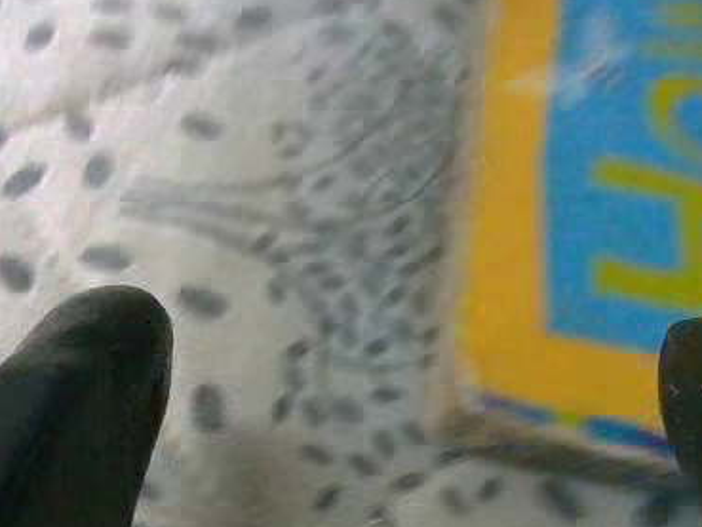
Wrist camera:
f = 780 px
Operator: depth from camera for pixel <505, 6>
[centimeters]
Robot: The camera is 19.0 centimeters from pixel <505, 6>.
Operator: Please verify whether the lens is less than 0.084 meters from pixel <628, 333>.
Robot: No
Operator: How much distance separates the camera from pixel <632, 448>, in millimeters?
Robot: Its depth is about 127 millimeters.
